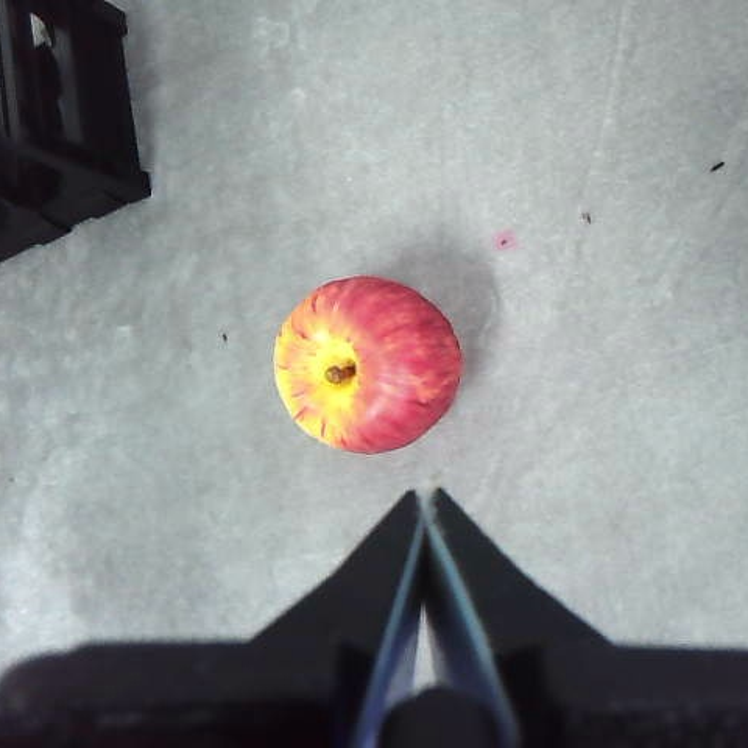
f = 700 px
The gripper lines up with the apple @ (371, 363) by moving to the left.
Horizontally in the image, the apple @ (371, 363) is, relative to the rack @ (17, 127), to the right.
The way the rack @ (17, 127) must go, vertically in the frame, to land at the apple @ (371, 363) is down.
